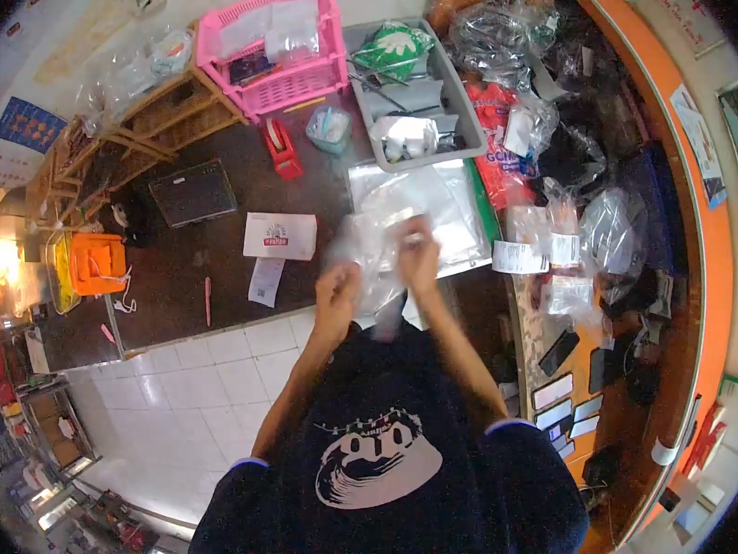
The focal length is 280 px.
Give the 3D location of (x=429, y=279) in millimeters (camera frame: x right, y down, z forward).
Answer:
(93, 4, 430)

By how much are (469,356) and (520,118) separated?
67.0 centimetres

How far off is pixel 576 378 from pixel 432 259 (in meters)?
0.79

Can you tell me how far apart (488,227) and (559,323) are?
384 millimetres

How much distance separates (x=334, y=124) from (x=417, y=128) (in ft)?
0.68

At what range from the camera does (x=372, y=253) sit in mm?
447

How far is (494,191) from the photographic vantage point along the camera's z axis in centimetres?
68.2

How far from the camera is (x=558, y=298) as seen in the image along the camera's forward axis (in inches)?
25.91

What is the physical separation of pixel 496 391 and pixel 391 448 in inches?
9.58

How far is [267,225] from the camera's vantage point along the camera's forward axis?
636 millimetres

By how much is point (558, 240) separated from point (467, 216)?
258 mm

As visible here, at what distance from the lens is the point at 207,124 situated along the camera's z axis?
665mm

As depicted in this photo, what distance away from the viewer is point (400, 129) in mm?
638

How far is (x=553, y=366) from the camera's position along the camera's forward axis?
2.428ft

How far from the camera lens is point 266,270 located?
690 millimetres

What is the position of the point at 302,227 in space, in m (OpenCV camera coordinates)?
(-0.156, -0.116, 0.649)

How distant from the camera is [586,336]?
2.421 feet

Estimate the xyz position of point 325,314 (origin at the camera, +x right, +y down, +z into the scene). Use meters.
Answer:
(-0.061, 0.052, 0.391)
